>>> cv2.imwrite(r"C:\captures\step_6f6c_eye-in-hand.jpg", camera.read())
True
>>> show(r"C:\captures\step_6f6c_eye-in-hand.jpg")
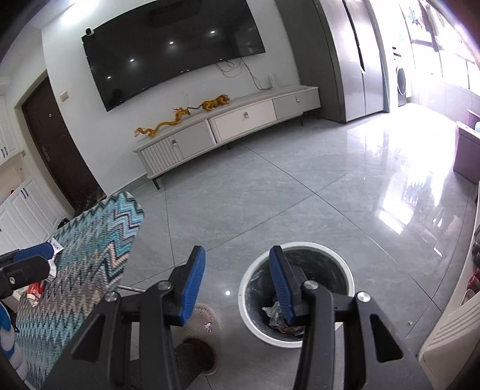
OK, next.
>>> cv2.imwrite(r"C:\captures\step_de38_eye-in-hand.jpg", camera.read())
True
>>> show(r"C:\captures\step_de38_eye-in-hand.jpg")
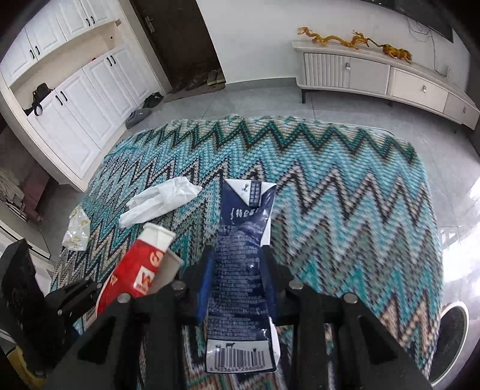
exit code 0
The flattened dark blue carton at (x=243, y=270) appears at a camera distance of 0.110 m.
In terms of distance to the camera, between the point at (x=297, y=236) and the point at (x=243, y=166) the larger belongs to the point at (x=243, y=166).
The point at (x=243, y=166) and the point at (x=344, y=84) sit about 1.131 m from each other.
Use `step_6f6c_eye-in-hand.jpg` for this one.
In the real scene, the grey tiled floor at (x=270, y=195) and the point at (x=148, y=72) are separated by 1.390 m, point to point.
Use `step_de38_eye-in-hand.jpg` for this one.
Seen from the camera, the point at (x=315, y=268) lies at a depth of 0.139 m.
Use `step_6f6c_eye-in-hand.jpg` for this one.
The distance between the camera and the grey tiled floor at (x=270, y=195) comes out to 0.992 m.
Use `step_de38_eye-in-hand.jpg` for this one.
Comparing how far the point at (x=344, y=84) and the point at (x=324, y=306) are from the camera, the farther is the point at (x=344, y=84).
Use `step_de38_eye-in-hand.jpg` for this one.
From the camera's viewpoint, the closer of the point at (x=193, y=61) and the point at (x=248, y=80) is the point at (x=248, y=80).
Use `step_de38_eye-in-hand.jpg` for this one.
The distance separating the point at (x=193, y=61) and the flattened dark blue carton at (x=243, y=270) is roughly 2.310 m.
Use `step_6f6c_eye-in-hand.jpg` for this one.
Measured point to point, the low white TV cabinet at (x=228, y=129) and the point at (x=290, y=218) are 0.967 m apart.
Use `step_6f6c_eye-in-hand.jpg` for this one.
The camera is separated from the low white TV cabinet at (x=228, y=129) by 1.440 m.
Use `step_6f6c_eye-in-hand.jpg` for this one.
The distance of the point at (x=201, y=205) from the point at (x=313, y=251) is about 0.819 m.
